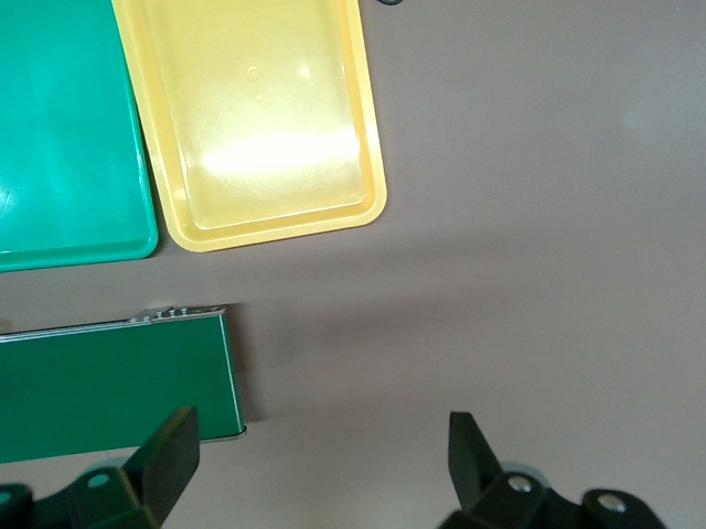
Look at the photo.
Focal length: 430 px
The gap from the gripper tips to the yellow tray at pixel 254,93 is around 45 cm.
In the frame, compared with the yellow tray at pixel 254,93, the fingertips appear lower.
